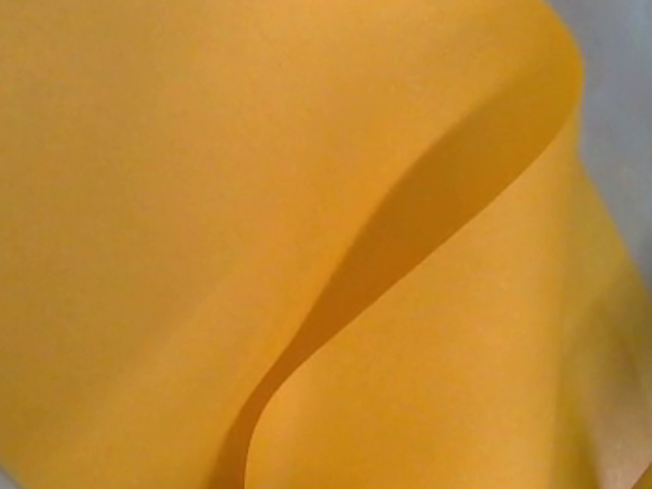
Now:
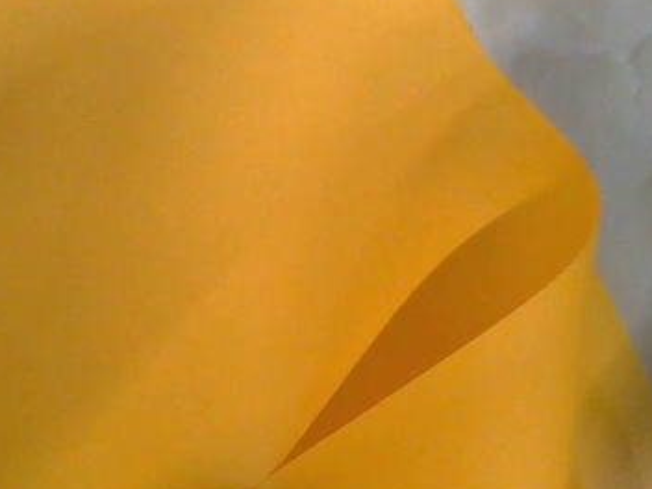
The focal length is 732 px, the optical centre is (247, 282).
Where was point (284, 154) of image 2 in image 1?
[285, 49]
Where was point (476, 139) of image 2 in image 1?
[481, 44]
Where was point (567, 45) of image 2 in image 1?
out of view
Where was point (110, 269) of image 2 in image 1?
[110, 155]
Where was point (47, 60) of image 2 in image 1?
out of view
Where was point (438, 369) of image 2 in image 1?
[441, 273]
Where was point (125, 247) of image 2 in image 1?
[124, 134]
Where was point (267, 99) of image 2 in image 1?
out of view
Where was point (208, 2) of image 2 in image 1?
out of view
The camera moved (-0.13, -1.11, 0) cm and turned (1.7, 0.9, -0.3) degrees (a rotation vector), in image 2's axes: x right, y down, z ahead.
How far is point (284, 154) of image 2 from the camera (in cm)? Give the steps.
In image 1: (285, 49)
Lens distortion: small
With the camera's turn undone = (285, 49) rotated by (-1.7, -0.9, 0.3) degrees = (274, 73)
Shift in y = 73 − 154 = -81 px
Pixels from centre = 73 − 282 = -209 px
Depth = (focal length × move down − pixels from centre × move ahead) ÷ shift = (732 × (-1.11) − (-209) × 0) ÷ (-81) = (-812.52 − 0) ÷ (-81) = -812.52 ÷ (-81) = 10.0 cm
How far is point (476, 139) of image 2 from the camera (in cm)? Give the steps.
In image 1: (481, 44)
Lens distortion: small
With the camera's turn undone = (481, 44) rotated by (-1.7, -0.9, 0.3) degrees = (467, 70)
Shift in y = 70 − 139 = -69 px
Pixels from centre = 70 − 282 = -212 px
Depth = (focal length × move down − pixels from centre × move ahead) ÷ shift = (732 × (-1.11) − (-212) × 0) ÷ (-69) = (-812.52 − 0) ÷ (-69) = -812.52 ÷ (-69) = 11.8 cm
